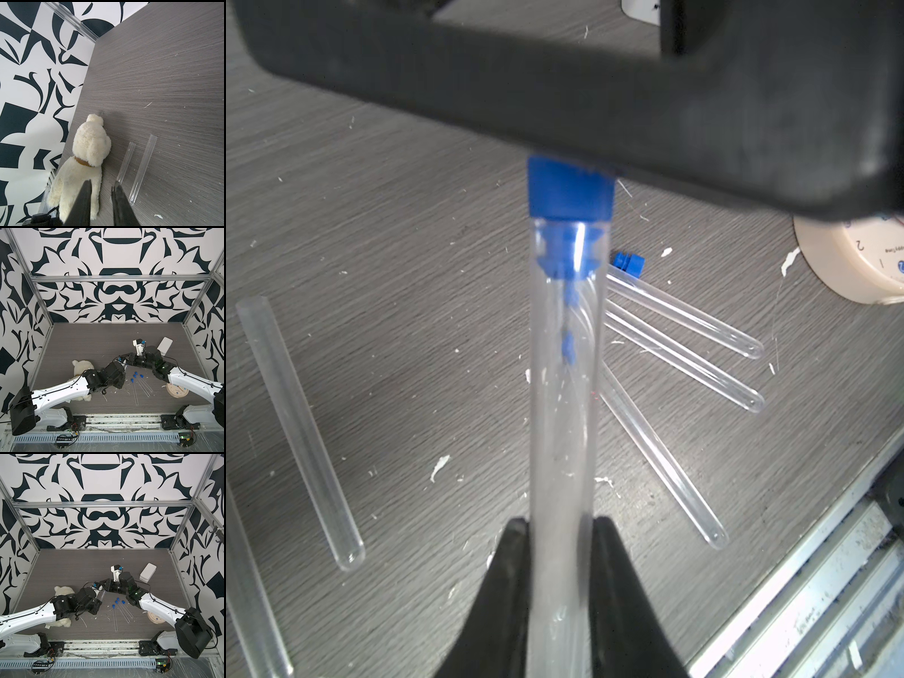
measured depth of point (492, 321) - 24.6 cm.
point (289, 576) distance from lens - 19.4 cm.
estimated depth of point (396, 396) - 22.3 cm.
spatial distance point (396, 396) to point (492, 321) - 7.2 cm.
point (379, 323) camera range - 22.8 cm.
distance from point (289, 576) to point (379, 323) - 13.3 cm.
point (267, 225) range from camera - 22.2 cm.
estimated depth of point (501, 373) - 24.1 cm.
